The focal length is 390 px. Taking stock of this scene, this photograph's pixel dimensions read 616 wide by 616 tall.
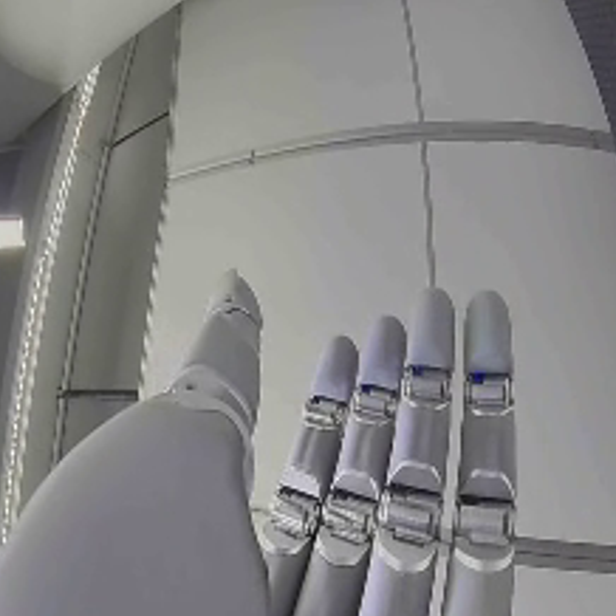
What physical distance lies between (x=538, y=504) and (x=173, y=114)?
1.375m

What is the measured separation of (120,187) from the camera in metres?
1.656

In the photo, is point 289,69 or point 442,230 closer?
point 442,230

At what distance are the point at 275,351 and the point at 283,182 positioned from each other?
377 millimetres

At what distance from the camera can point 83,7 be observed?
1.019 metres

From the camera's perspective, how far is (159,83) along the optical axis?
1.737 metres

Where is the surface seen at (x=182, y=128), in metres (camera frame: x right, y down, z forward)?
(-0.395, -0.499, 1.241)

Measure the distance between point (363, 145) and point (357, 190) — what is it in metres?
0.108

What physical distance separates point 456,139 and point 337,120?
1.015ft

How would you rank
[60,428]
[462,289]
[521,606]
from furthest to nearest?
1. [60,428]
2. [462,289]
3. [521,606]

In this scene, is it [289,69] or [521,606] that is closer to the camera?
[521,606]

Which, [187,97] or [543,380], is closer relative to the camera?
[543,380]

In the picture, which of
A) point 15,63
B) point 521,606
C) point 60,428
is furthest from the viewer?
point 60,428

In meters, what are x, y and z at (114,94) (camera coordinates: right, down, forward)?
(-0.941, -0.948, 1.806)

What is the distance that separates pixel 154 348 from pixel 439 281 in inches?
30.46

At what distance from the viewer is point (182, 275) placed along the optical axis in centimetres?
109.7

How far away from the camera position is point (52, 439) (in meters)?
1.381

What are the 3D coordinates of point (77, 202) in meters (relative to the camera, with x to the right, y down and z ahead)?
(-1.029, -0.444, 1.592)

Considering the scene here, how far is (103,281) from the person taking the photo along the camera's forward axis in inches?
61.64

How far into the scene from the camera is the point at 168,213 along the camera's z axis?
3.825 feet

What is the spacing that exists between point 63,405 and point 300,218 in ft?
4.107

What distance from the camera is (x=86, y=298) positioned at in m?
1.581

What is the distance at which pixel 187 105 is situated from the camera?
1.255 meters
